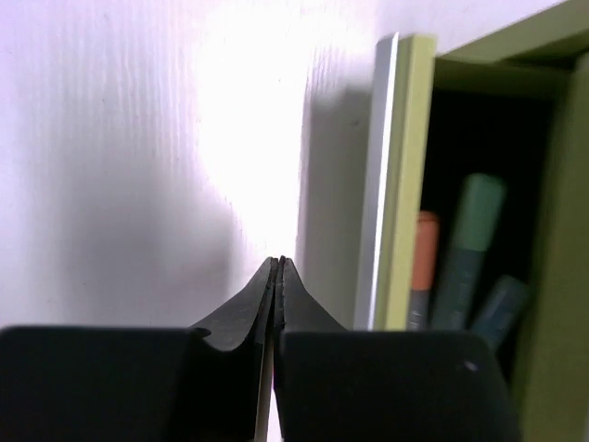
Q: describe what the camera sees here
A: A dark two-fingered gripper points at a shiny pale surface, beside an olive-edged compartment with a few coloured, stick-like items inside.
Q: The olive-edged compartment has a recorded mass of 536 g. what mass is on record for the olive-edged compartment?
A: 536 g
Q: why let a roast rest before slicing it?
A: Resting helps the meat hold on to its juices, so less runs out when you cut it.
Q: From where this photo was taken, how far away is the orange marker @ <424, 267>? Report lengths in cm.
A: 20.5 centimetres
Q: farther from camera: pixel <431, 26> or pixel <20, 72>?
A: pixel <431, 26>
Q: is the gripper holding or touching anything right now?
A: It doesn't appear to be holding anything; the fingertips are together with no object visible between them.
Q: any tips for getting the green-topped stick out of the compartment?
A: Come in from the open side with narrow jaws and grip it gently, keeping clear of the compartment walls and its neighbours.
